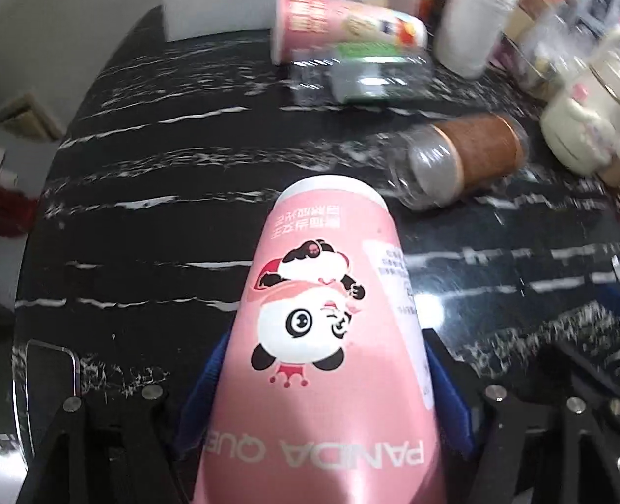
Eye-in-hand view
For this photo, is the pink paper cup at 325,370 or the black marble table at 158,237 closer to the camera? It's the pink paper cup.
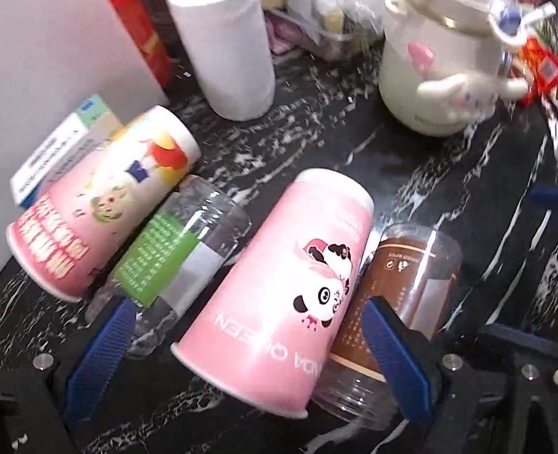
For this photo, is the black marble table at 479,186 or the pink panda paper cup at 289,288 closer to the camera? It's the pink panda paper cup.
